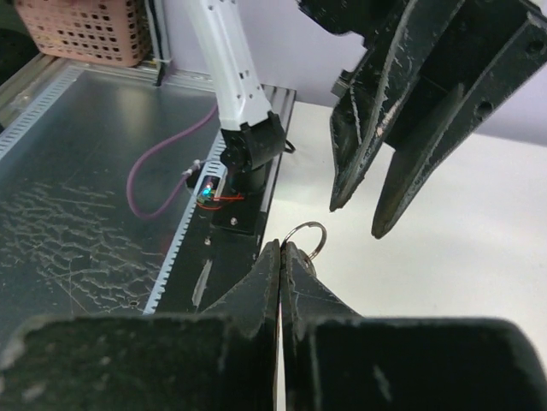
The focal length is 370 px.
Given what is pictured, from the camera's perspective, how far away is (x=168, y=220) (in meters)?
0.587

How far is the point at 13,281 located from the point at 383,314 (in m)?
0.509

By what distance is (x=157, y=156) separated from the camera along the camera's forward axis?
26.57 inches

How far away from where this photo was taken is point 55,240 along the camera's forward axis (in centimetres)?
55.0

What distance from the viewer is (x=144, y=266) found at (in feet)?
1.749

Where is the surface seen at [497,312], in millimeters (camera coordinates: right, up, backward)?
(331, -158, -530)

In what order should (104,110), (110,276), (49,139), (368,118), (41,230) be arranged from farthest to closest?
(104,110)
(49,139)
(41,230)
(110,276)
(368,118)

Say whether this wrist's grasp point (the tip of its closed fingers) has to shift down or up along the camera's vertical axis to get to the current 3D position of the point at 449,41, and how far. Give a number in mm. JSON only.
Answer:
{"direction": "up", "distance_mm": 101}

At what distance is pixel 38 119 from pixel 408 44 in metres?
0.749

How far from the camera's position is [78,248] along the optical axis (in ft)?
1.781

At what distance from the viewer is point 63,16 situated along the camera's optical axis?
2.463 ft

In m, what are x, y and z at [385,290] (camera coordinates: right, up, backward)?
(0.165, -0.126, -0.540)

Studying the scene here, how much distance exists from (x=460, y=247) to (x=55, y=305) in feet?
1.990

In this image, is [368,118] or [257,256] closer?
[368,118]

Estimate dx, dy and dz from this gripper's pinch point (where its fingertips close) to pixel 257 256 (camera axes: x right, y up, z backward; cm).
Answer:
(-2.6, -5.9, -40.9)

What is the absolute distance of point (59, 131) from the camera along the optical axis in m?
0.695

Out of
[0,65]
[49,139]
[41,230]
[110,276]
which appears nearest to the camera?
[110,276]

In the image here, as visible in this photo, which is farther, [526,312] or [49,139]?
[49,139]

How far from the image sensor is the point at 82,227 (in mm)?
567

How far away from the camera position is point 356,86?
0.213 metres

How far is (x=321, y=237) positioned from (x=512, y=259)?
1.045 feet

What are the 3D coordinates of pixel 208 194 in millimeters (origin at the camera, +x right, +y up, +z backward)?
(-107, 18, -621)

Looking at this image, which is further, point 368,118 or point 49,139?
point 49,139

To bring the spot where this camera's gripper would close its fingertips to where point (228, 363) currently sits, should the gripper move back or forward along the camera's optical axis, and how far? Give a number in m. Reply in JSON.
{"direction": "back", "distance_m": 0.110}

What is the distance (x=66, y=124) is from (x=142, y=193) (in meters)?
0.240

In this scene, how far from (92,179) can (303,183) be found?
1.184ft

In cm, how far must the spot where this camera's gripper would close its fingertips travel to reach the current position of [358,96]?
11.2
